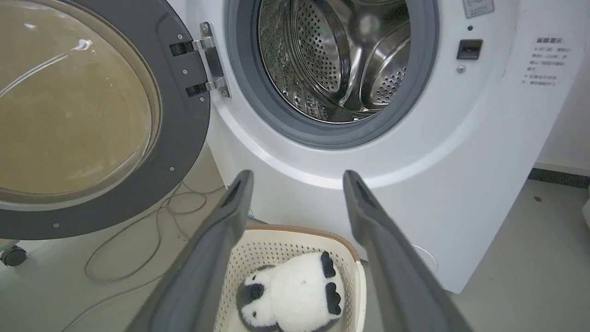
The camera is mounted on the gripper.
Euclidean the drum at <341, 59>–the hinge at <209, 59> ... 41.8 cm.
range to pixel <199, 52> ... 41.8 cm.
pixel <247, 99> distance from lens ... 46.2 cm.
range to the hinge at <209, 59> ... 43.3 cm.
